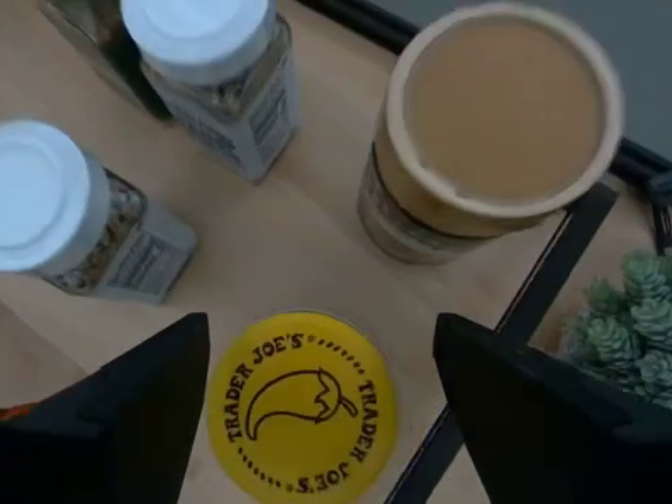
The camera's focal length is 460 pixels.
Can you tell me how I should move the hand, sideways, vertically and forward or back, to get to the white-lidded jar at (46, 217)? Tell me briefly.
You'd move 75 mm to the left, 21 mm up and 25 mm forward.
